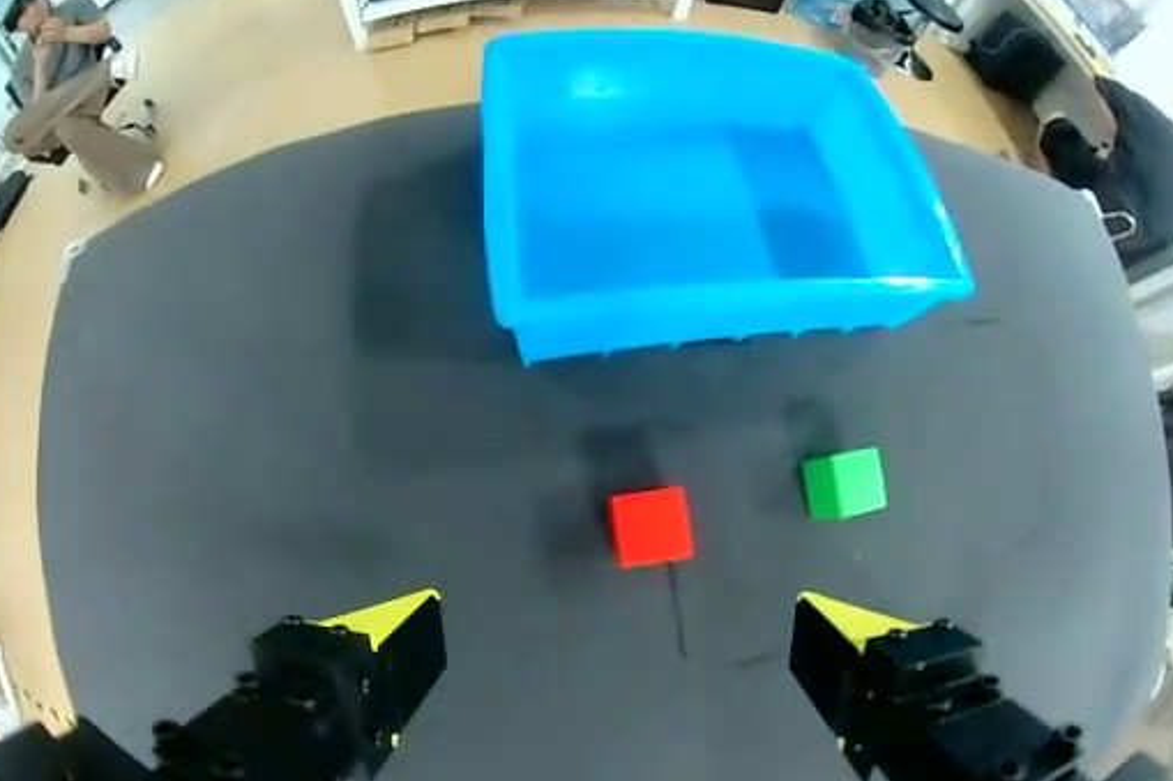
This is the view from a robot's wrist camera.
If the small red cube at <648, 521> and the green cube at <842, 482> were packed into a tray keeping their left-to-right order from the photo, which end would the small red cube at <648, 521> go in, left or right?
left

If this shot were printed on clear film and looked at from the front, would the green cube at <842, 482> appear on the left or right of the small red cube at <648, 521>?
right

